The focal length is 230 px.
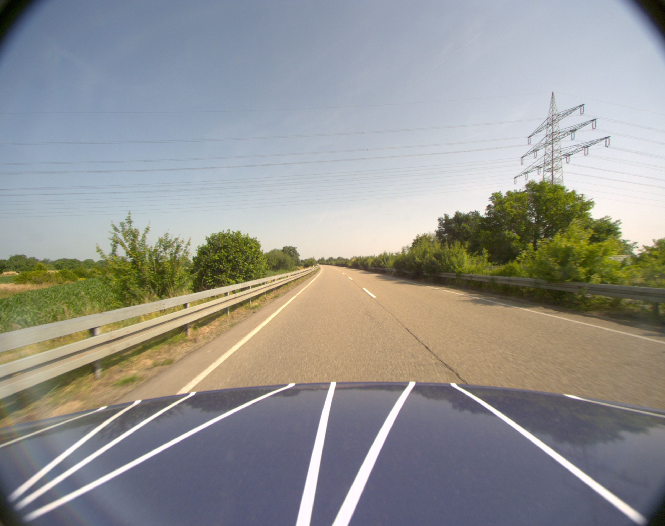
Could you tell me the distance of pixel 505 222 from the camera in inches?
1901

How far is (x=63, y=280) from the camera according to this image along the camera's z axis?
114 ft

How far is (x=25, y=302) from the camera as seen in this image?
16509mm

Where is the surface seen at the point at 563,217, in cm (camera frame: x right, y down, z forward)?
(4360, -915, 4426)

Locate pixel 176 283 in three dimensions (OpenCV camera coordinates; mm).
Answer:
(-6403, 734, 9483)

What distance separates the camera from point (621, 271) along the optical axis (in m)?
6.26

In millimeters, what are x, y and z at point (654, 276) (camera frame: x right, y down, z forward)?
(7435, 256, 5419)

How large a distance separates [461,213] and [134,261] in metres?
67.6

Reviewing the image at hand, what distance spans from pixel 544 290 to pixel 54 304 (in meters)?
29.6

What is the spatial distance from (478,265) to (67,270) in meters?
60.7

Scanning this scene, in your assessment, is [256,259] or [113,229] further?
[256,259]

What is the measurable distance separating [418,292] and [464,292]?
2.24 m

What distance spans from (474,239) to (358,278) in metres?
37.8

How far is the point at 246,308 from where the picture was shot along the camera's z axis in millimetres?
8913

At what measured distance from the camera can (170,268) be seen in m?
10.1

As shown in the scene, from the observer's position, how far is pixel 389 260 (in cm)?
3050

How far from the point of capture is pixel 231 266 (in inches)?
490

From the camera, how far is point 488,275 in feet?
34.6

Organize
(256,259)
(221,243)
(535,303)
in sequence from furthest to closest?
(256,259)
(221,243)
(535,303)

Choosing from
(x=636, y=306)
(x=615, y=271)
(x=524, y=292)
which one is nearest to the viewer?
(x=636, y=306)

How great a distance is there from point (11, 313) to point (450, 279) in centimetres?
2586

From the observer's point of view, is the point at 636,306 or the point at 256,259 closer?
the point at 636,306
